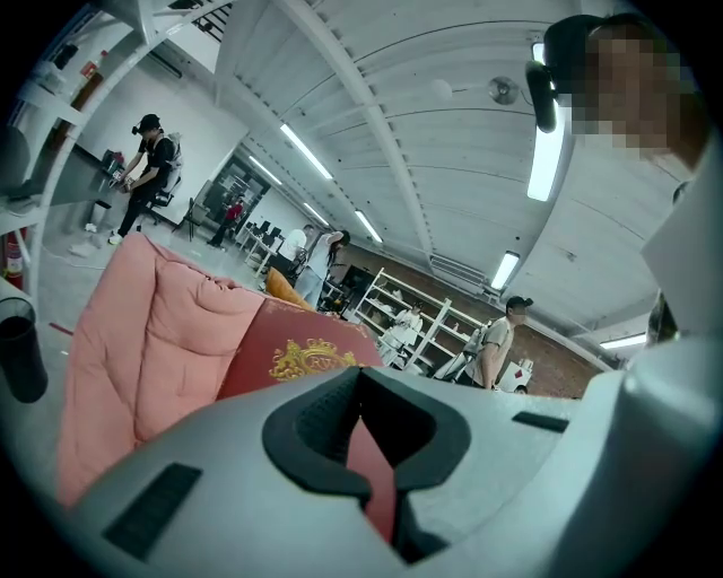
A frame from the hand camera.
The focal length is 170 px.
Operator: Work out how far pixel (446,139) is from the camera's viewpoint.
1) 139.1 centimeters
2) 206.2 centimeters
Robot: 1) 139.1 centimeters
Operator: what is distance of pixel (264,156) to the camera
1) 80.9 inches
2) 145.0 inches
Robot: 2) 145.0 inches
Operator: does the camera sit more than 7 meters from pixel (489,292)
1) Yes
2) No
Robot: 2) No
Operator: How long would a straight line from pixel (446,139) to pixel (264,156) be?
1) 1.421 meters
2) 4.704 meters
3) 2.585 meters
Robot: 2) 4.704 meters
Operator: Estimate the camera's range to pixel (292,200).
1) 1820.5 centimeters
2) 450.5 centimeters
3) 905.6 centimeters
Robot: 2) 450.5 centimeters
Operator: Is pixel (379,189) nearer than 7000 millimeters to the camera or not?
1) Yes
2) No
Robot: 1) Yes
